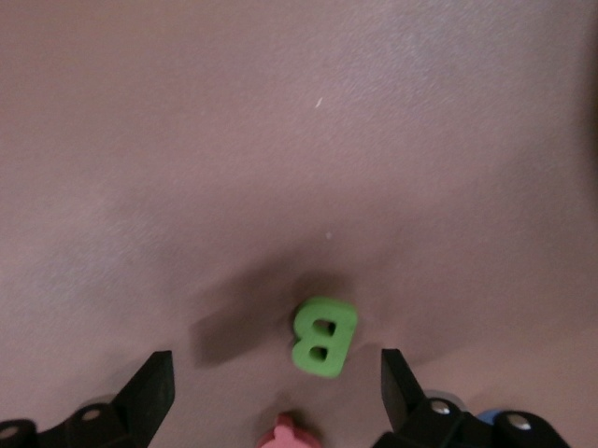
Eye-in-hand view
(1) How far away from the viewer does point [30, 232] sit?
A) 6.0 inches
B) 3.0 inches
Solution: A) 6.0 inches
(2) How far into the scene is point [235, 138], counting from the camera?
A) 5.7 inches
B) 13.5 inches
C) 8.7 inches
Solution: A) 5.7 inches
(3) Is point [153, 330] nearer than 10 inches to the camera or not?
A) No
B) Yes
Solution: B) Yes
